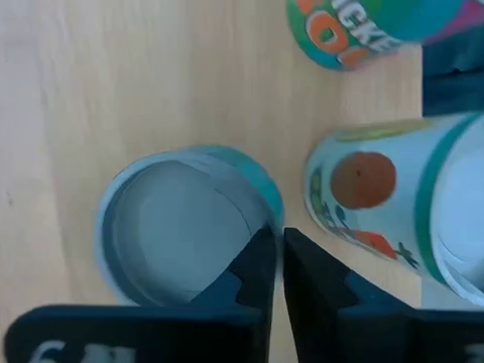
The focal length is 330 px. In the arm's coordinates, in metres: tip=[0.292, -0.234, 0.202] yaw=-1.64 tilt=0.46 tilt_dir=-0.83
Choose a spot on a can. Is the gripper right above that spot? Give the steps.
Can: at (184, 224)
Spot straight below the gripper: (228, 221)
Offset right in the image ≈ -0.027 m
Offset up in the image ≈ 0.004 m
Image right, in the arm's axes = (cos(yaw), sin(yaw)) = (cos(-1.64), sin(-1.64)) = (-0.069, -0.998)
Image up, in the arm's axes = (-sin(yaw), cos(yaw)) = (0.998, -0.069)
Move = offset right × image right + offset up × image up = -0.027 × (-0.069, -0.998) + 0.004 × (0.998, -0.069) = (0.006, 0.027) m
New position = tip + move = (0.292, -0.234) + (0.006, 0.027) = (0.298, -0.207) m
Distance to move = √(0.006² + 0.027²) = 0.028 m
Lined up (within 0.02 m)? 0.028 ≥ 0.02, so no
